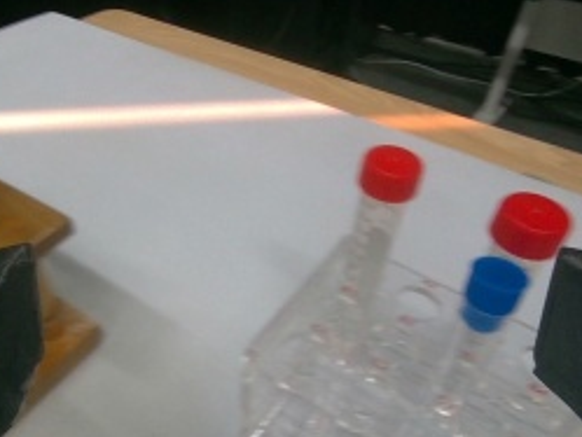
I'm wondering how far the spot at <316, 386> is from the spot at <529, 111>. Give it in meters.
Answer:
1.87 m
From where the camera sits, does the spot at <134, 1> lie nearer than the spot at <326, 169>?
Answer:
no
Estimate the camera's range to the spot at <141, 12>. Give it in meters.
Answer:
1.57 m
depth of the spot at <64, 59>
Give it in meters.
Answer:
0.50 m
Give me the depth of the spot at <529, 111>. Give it in meters.
Answer:
1.82 m
How far away from the viewer does the spot at <316, 386> sit (meters)?
Answer:
0.17 m
